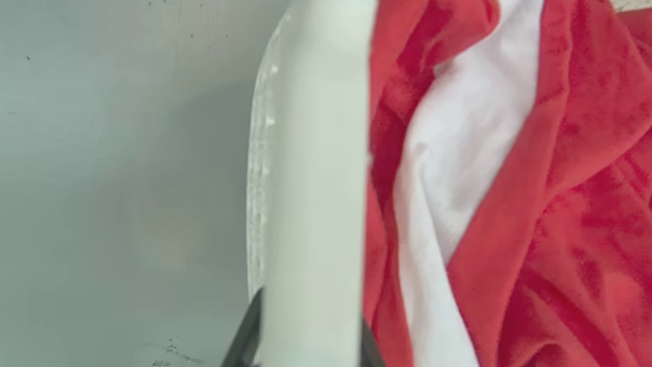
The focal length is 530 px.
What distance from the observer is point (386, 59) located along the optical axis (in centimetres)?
11.9

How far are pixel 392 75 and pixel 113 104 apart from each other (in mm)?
298

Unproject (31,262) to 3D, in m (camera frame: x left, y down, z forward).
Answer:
(0.205, 0.054, 0.352)

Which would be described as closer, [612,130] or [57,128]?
[612,130]

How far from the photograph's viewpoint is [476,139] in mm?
132

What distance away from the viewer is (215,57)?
1.181 feet

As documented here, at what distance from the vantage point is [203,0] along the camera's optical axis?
346mm

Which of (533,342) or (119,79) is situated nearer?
(533,342)

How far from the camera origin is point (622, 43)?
0.156m

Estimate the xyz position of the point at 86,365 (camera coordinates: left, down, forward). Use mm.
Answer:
(181, 136, 374)

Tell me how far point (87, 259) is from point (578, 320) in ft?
1.111

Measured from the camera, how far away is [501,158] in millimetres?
134

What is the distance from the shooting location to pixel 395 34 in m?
0.117

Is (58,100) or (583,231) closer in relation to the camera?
(583,231)

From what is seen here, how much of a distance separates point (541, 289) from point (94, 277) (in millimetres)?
333

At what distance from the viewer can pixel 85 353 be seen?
1.228ft

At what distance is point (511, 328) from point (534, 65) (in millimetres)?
67

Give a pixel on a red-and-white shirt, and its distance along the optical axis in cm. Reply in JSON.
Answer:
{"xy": [578, 301], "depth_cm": 13.3}
